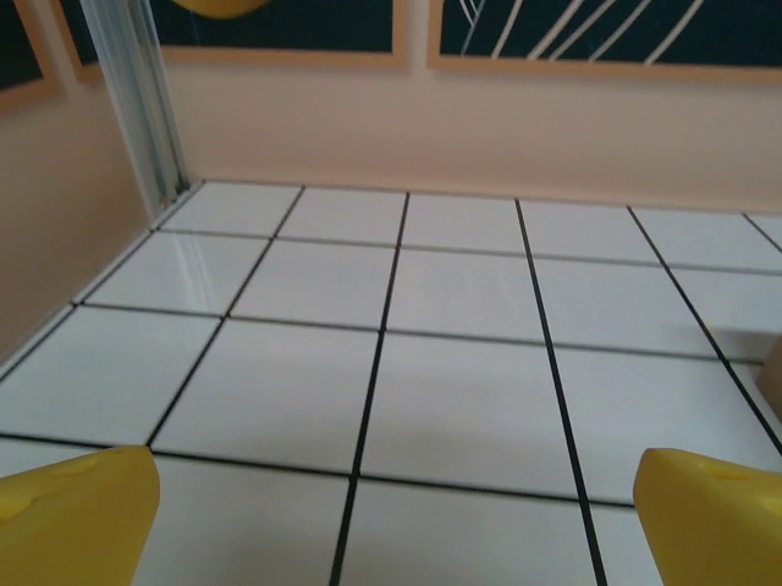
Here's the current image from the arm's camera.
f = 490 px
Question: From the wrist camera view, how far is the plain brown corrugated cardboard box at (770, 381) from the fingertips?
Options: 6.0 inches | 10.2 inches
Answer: 10.2 inches

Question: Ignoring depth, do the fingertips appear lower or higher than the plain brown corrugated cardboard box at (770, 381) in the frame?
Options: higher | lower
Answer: lower

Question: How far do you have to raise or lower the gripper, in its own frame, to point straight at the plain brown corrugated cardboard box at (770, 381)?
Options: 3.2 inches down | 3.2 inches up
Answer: 3.2 inches down

